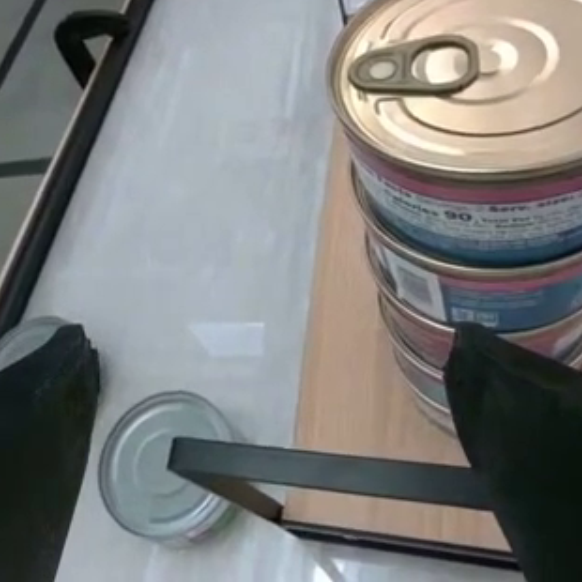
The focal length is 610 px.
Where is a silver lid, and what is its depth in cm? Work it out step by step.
Position in the image: (160, 507)
Opposite edges: (166, 393), (166, 539)
Apparent size = 539 - 393 = 146 px
Real size ≈ 8.8 cm
Distance = focal length × real size / apparent size = 610 × 8.8 / 146 = 36.8 cm
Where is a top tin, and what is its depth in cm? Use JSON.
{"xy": [515, 64], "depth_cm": 15.2}
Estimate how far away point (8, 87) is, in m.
2.560
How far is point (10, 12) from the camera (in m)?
2.992
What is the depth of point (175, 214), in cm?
53.4
